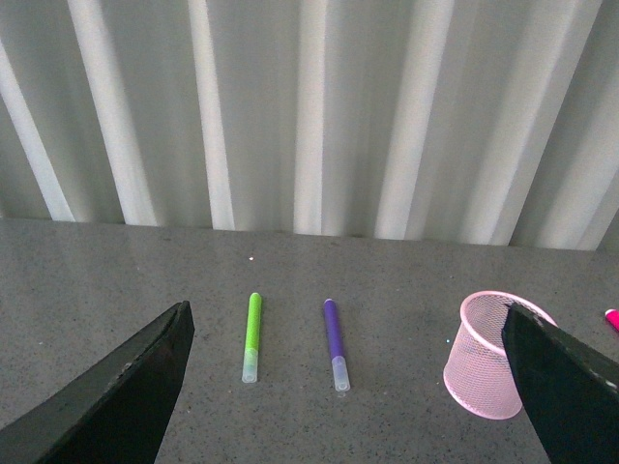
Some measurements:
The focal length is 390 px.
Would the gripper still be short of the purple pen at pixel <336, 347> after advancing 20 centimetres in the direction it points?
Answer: yes
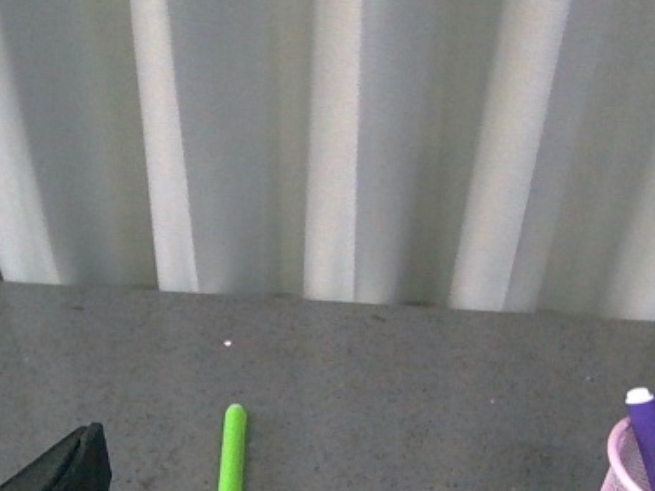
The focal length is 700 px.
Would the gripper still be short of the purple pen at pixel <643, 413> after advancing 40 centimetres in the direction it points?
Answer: no
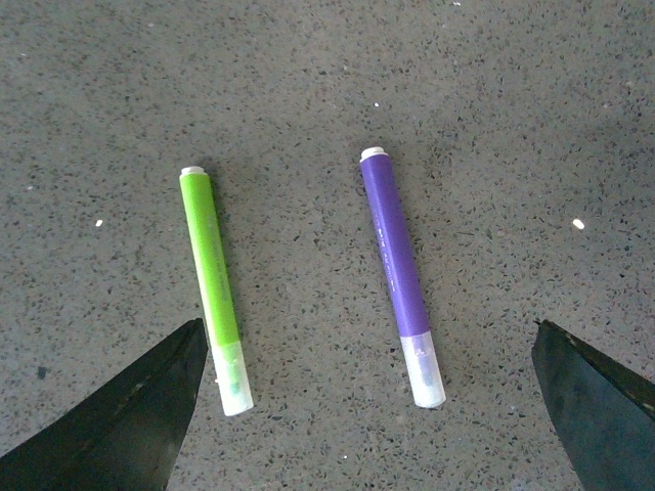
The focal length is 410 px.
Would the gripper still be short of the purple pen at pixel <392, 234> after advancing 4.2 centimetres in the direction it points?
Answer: yes
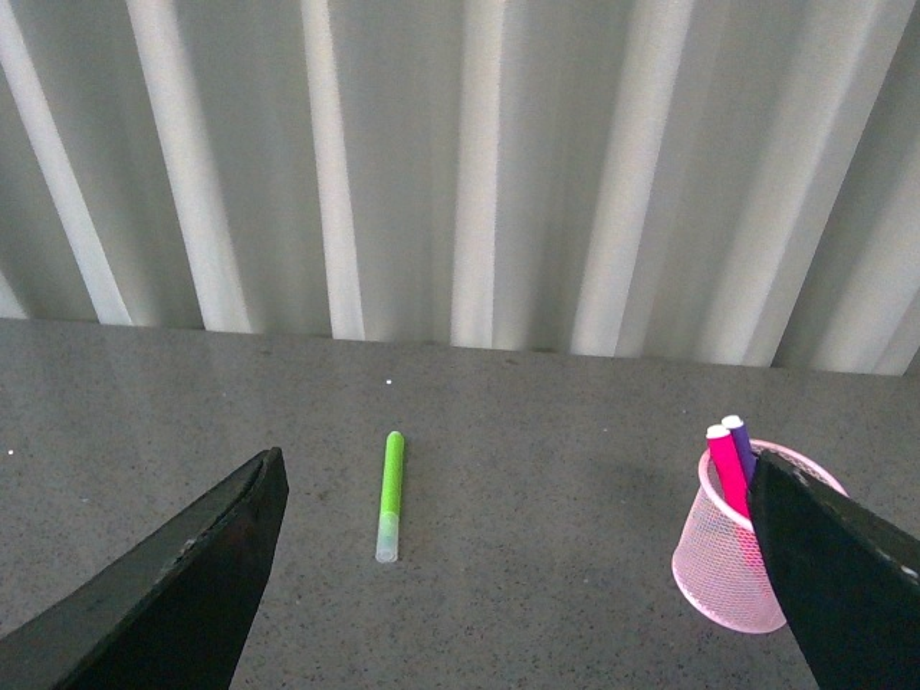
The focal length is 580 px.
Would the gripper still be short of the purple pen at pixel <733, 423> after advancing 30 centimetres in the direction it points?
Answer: no
